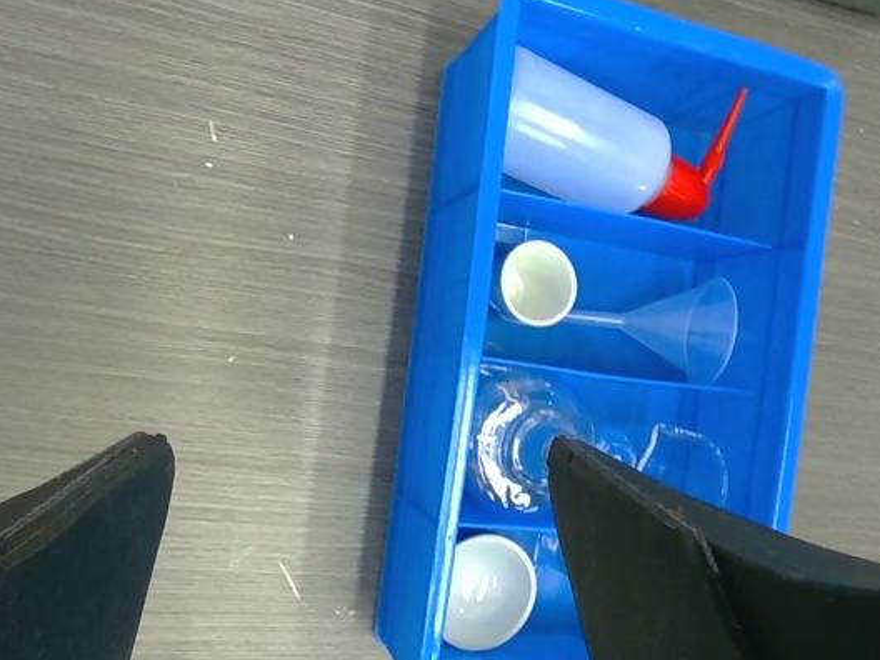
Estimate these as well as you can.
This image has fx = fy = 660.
Relative to the gripper, is the bottle seen at <589, 149> on the left?
no
Compared with the jaws, is the blue tray seen at <759, 237> on the left or the right?
Right.
Suppose you drive the end effector forward by 100 millimeters. Would you still come up short of the bottle seen at <589, 149>?
yes
Going 300 millimeters along the direction the fingers point: short of the blue tray seen at <759, 237> still?
no
